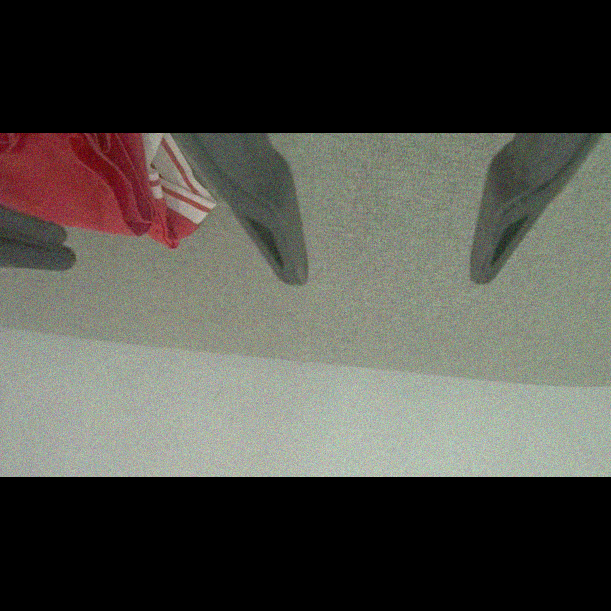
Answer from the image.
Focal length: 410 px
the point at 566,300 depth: 296 mm
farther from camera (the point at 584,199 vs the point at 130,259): The point at 130,259
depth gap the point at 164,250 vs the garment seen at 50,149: 100 mm
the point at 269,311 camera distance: 388 mm
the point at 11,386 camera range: 735 mm
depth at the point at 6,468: 669 mm
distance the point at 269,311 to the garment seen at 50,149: 202 mm
